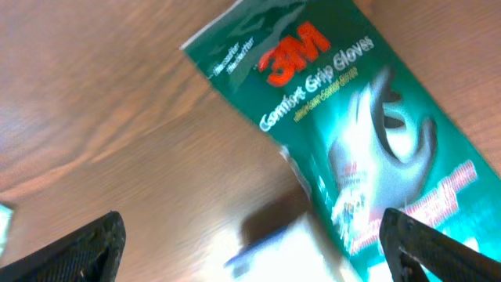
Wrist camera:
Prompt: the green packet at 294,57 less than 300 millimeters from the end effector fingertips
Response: Yes.

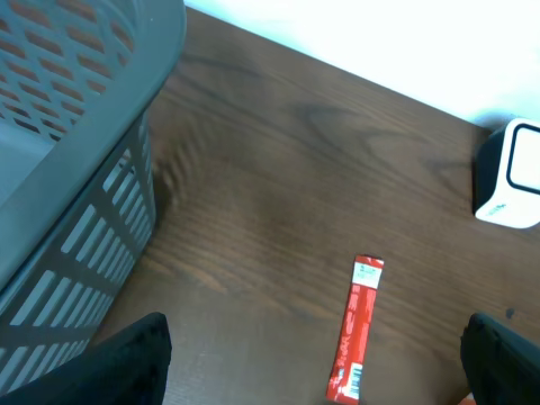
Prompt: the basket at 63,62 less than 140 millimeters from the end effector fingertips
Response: No.

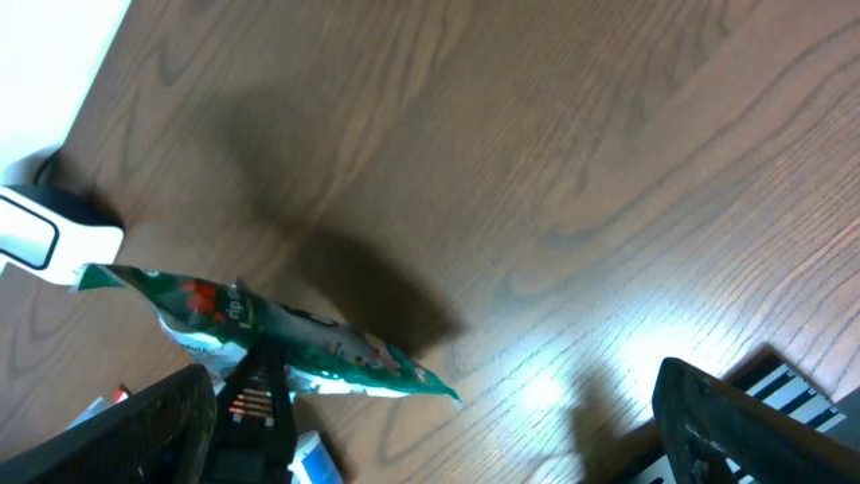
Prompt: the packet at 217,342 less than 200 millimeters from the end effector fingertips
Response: No.

